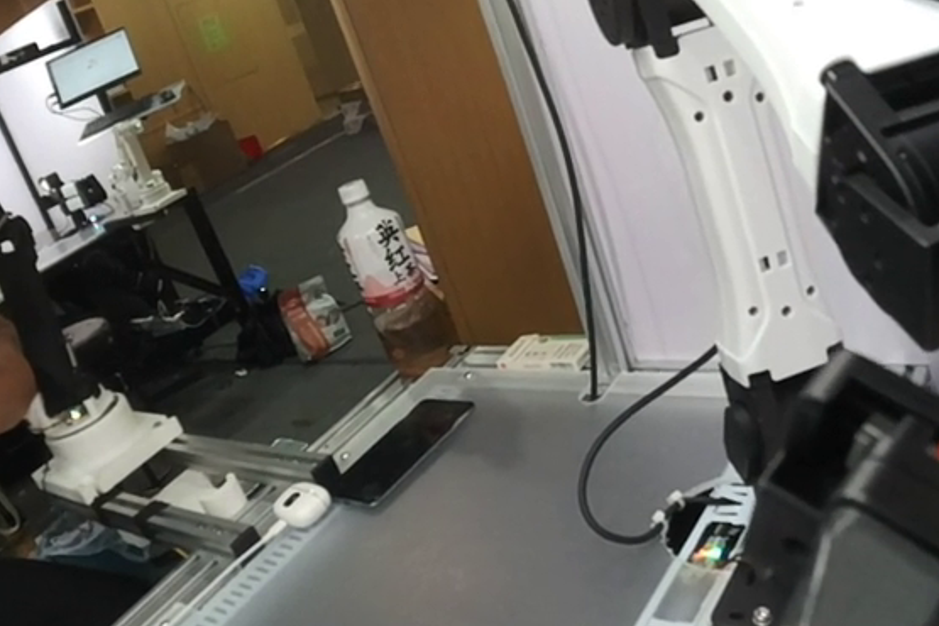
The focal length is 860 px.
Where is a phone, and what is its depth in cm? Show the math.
Location: (383, 469)
Edge pixels: (332, 494), (472, 406)
Span in the image = sqrt((472 - 332)**2 + (494 - 406)**2) = 165 px
Physical span ~ 16.7 cm
Distance from the camera = focal length * physical span / span in the image = 860 * 16.7 / 165 = 87.0 cm
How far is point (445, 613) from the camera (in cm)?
61.5
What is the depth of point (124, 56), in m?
3.324
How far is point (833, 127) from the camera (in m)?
0.238
